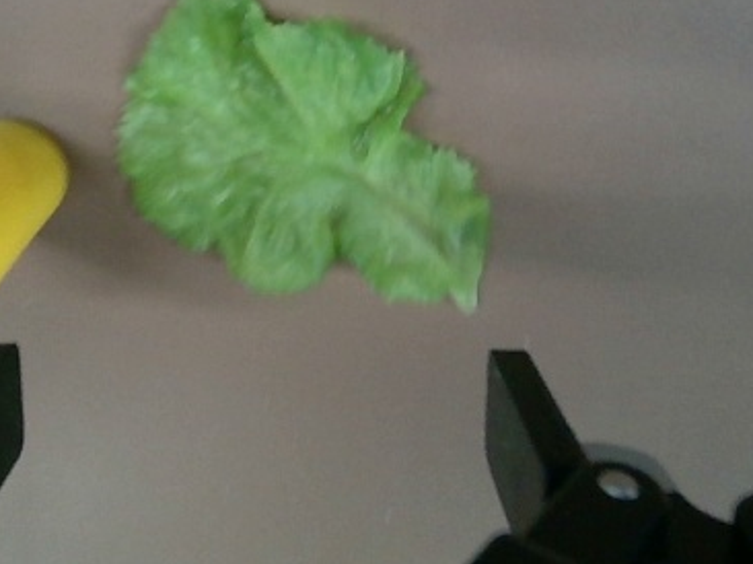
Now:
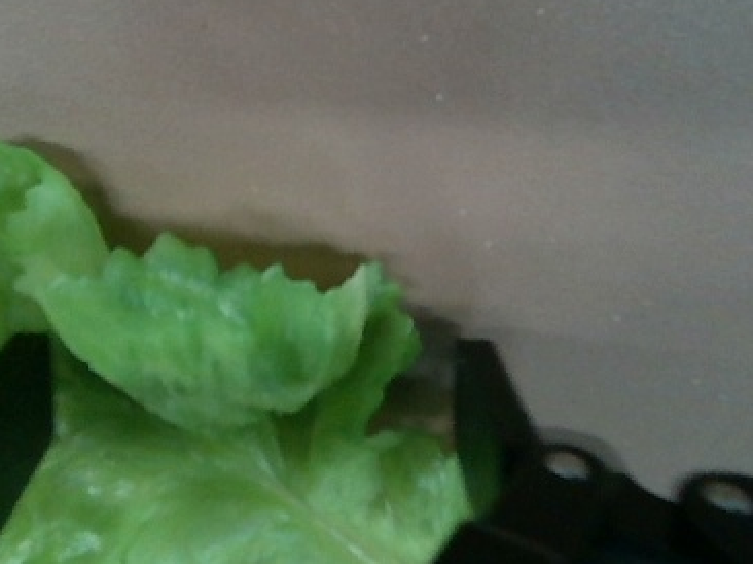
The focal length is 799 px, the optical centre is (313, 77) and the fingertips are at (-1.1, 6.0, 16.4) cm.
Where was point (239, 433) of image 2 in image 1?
[339, 135]
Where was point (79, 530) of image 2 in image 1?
[259, 183]
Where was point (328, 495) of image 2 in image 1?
[376, 169]
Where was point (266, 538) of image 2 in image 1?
[350, 186]
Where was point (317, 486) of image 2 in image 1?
[372, 163]
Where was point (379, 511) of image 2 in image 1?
[400, 183]
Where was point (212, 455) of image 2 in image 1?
[323, 148]
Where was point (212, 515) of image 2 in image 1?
[321, 180]
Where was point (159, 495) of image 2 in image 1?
[297, 167]
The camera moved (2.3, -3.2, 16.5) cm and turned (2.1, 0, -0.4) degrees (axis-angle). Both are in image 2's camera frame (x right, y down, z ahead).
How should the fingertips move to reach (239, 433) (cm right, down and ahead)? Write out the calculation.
Match in image 1: (339, 135)
Lens distortion: small
Corrected for the turn = (339, 135) rotated by (-2.1, 0, 0.4) degrees = (339, 165)
Shift in y = 165 - 433 = -268 px
Pixels from centre = 165 - 77 = 88 px
Depth = (focal length · move down - pixels from centre · move ahead) / shift = (799 · (-3.2) - 88 · 16.5) / (-268) = (-2556.8 - 1452) / (-268) = -4008.8 / (-268) = 15.0 cm
Right of the camera = (x - centre x) · depth / focal length = (239 - 313) · 15.0 / 799 = -1.4 cm
Down from the camera = (y - centre y) · depth / focal length = (433 - 77) · 15.0 / 799 = 6.7 cm
Offset = (right, down, depth) - fingertips = (-1.4, 6.7, 15.0) - (-1.1, 6.0, 16.4) = (-0.3, 0.7, -1.4) cm
Between the fingers? yes
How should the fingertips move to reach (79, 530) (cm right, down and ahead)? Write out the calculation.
Match in image 1: (259, 183)
Lens distortion: small
Corrected for the turn = (259, 183) rotated by (-2.1, 0, 0.4) degrees = (258, 213)
Shift in y = 213 - 530 = -317 px
Pixels from centre = 213 - 77 = 136 px
Depth = (focal length · move down - pixels from centre · move ahead) / shift = (799 · (-3.2) - 136 · 16.5) / (-317) = (-2556.8 - 2244) / (-317) = -4800.8 / (-317) = 15.1 cm
Right of the camera ≈ -4.5 cm
Down from the camera ≈ 8.7 cm
Offset = (right, down, depth) - fingertips = (-4.5, 8.7, 15.1) - (-1.1, 6.0, 16.4) = (-3.4, 2.7, -1.3) cm
Between the fingers? no
